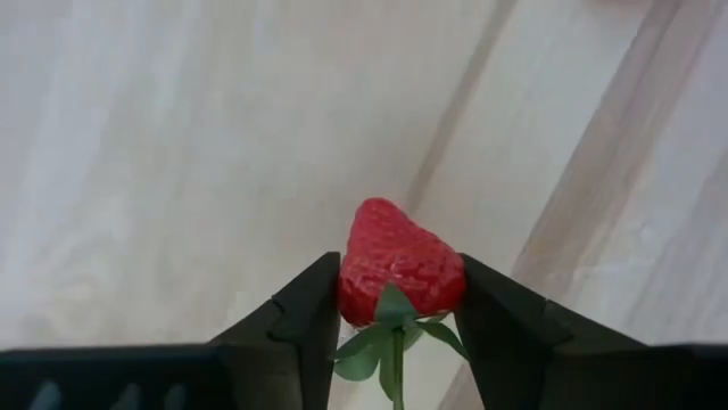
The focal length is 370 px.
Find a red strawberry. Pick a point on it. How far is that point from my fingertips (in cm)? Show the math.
Where the fingertips would meet: pixel (401, 272), depth: about 11.0 cm
Red strawberry: pixel (398, 254), depth: about 9.0 cm
Forward = object depth - fingertip depth = 9.0 - 11.0 = -2.0 cm
Right of the fingertips: about -0.2 cm
Down from the fingertips: about -0.8 cm
Total distance = sqrt(forward^2 + right^2 + down^2) = sqrt((-2.0)^2 + (-0.2)^2 + (-0.8)^2) = 2.2 cm
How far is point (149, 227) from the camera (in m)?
0.143
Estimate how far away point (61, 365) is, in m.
0.034
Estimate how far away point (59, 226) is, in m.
0.146
